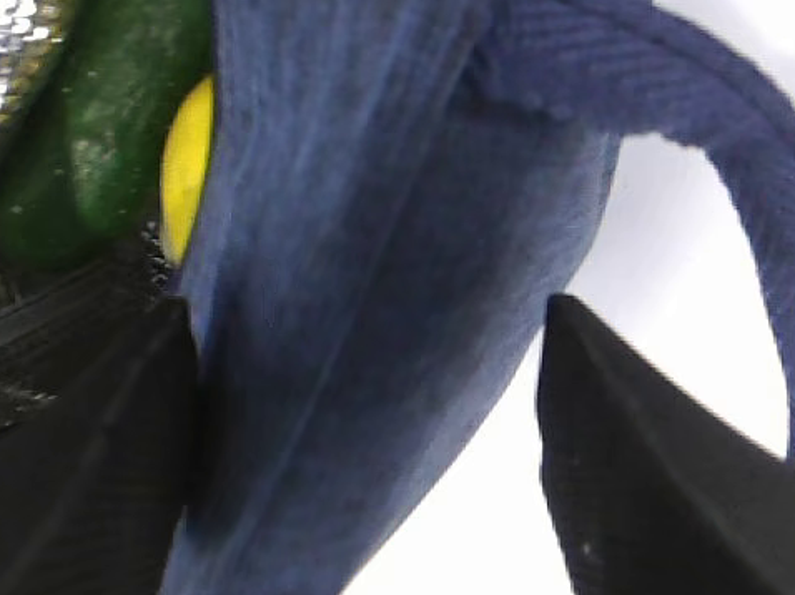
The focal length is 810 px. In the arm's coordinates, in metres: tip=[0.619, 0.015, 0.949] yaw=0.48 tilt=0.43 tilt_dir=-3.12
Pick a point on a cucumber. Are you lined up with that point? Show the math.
Cucumber: pixel (110, 97)
Spot straight below the gripper: (545, 143)
Offset right in the picture ≈ -0.075 m
Offset up in the picture ≈ 0.029 m
Picture right, in the arm's axes = (cos(yaw), sin(yaw)) = (cos(0.48), sin(0.48)) = (0.887, 0.462)
Picture up, in the arm's axes = (-sin(yaw), cos(yaw)) = (-0.462, 0.887)
Move = offset right * picture right + offset up * picture up = -0.075 * (0.887, 0.462) + 0.029 * (-0.462, 0.887) = (-0.080, -0.009) m
Goal = tip + move = (0.619, 0.015) + (-0.080, -0.009) = (0.539, 0.006) m
Distance to move = sqrt((-0.080)^2 + (-0.009)^2) = 0.081 m
Lined up (within 0.02 m)? 0.081 >= 0.02, so no
